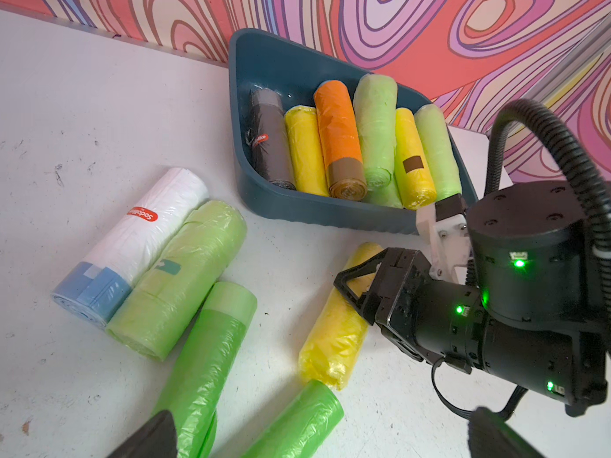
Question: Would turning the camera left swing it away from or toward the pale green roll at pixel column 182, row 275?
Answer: Toward

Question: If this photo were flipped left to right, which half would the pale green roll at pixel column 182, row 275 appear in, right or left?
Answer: Right

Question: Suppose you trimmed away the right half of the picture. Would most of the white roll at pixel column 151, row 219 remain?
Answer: Yes

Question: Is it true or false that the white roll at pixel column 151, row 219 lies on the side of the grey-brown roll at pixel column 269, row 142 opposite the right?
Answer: True

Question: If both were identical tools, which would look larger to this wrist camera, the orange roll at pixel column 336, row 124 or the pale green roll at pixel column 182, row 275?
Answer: The pale green roll

